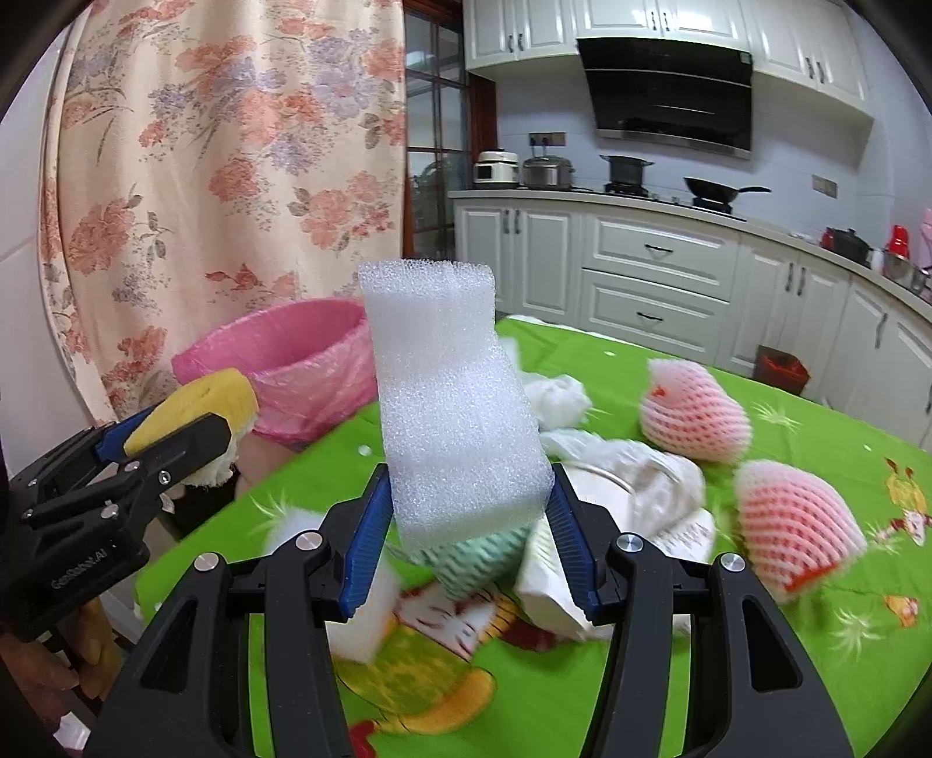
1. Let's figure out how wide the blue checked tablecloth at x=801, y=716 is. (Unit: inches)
Not in frame
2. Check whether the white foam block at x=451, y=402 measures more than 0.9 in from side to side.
Yes
